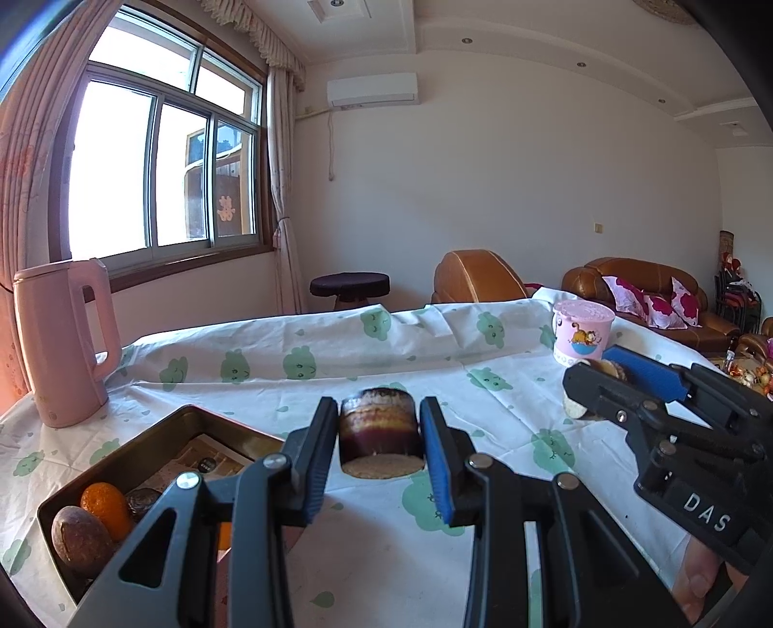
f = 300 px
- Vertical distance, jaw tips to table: 11cm
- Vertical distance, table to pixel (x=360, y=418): 12cm
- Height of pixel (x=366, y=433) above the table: 11cm
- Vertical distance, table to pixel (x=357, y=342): 3cm
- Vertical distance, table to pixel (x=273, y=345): 3cm
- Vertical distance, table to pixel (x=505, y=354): 0cm
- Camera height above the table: 18cm
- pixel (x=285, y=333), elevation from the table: 4cm
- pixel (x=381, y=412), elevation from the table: 12cm
